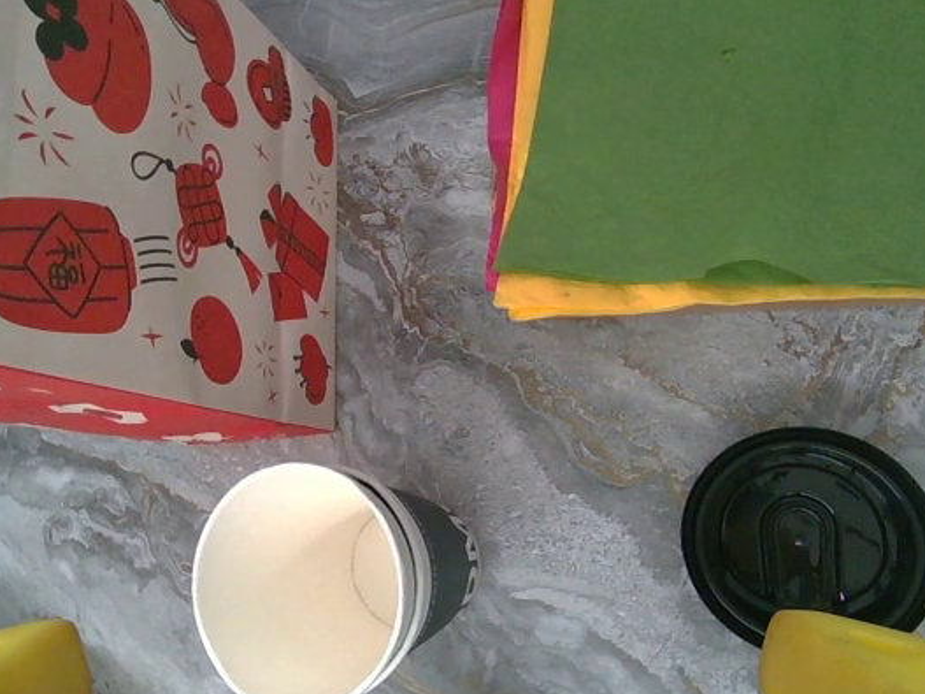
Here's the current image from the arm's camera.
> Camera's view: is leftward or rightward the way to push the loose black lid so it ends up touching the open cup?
Leftward
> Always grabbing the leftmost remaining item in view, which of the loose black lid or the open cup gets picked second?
The loose black lid
